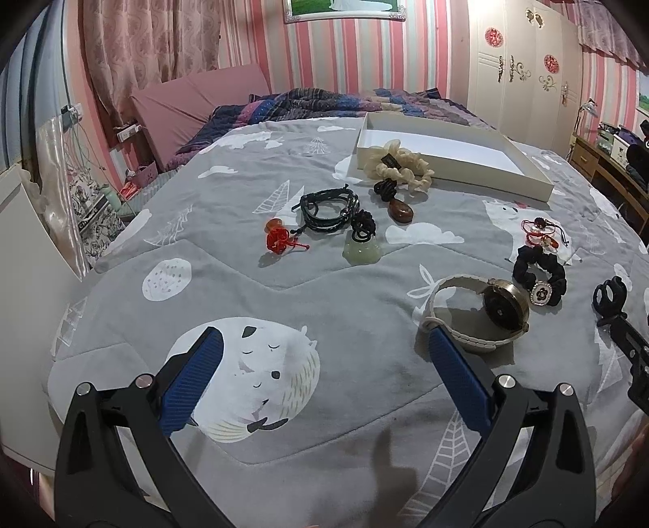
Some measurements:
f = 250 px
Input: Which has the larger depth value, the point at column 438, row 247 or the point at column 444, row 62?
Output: the point at column 444, row 62
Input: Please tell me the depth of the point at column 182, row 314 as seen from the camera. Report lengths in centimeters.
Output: 18.3 centimeters
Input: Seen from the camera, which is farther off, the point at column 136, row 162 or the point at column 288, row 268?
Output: the point at column 136, row 162
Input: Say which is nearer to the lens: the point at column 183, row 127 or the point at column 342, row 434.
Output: the point at column 342, row 434
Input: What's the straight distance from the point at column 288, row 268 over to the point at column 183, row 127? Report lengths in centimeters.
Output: 171.2 centimeters
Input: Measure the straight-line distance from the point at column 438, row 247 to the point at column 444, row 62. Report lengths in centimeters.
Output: 311.2 centimeters
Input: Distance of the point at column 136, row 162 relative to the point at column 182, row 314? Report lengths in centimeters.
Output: 157.7 centimeters
